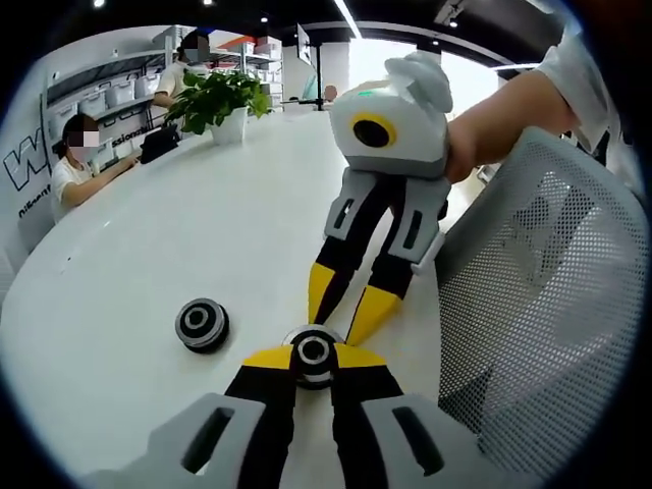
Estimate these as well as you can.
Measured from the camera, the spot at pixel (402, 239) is 12.7 cm away.
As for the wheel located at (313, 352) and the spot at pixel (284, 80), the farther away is the spot at pixel (284, 80).
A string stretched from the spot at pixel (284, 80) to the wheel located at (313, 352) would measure 545.4 cm.
